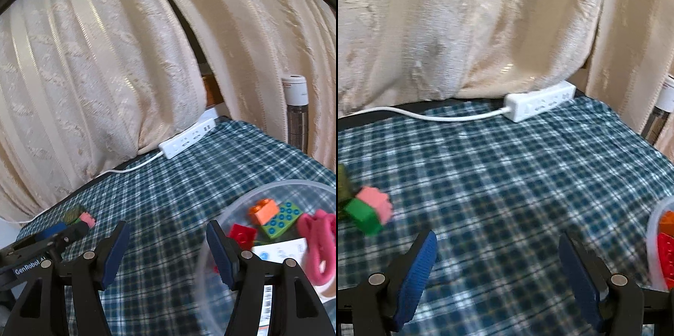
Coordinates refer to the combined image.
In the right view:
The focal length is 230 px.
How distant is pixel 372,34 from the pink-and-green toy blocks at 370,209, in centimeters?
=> 28.7 centimeters
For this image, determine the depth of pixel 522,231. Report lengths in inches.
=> 9.7 inches
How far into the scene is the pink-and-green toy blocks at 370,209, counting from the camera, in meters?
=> 0.204 meters
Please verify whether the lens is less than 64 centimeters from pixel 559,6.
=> Yep
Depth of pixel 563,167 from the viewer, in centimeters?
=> 33.2 centimeters
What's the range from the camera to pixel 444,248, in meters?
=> 0.220 meters
